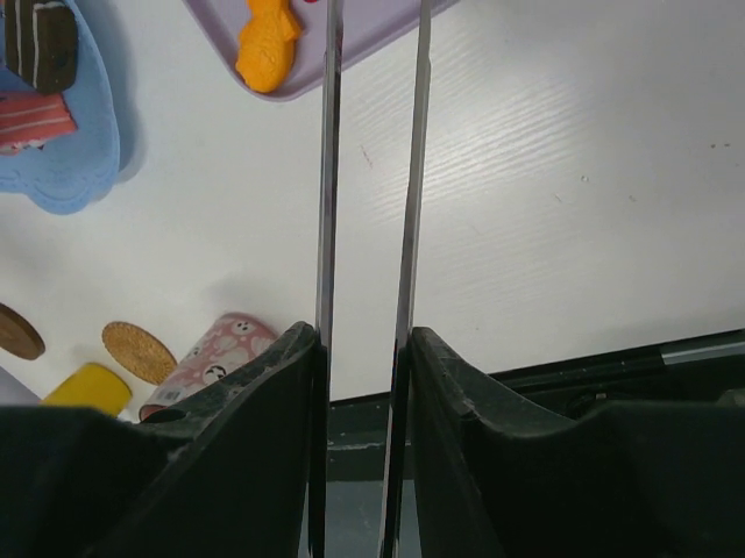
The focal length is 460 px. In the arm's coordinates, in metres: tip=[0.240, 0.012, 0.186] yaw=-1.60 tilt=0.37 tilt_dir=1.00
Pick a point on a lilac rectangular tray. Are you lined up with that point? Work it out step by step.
Lilac rectangular tray: pixel (374, 22)
Spot straight below the gripper: (455, 137)
Offset right in the image ≈ -0.052 m
Offset up in the image ≈ 0.060 m
Image right, in the arm's axes = (cos(yaw), sin(yaw)) = (cos(-1.60), sin(-1.60)) = (-0.029, -1.000)
Image up, in the arm's axes = (-sin(yaw), cos(yaw)) = (1.000, -0.029)
Move = offset right × image right + offset up × image up = -0.052 × (-0.029, -1.000) + 0.060 × (1.000, -0.029) = (0.062, 0.050) m
Target = tip + move = (0.240, 0.012) + (0.062, 0.050) = (0.302, 0.062) m
Distance to move = √(0.062² + 0.050²) = 0.080 m
Lined up (within 0.02 m)? 0.080 ≥ 0.02, so no
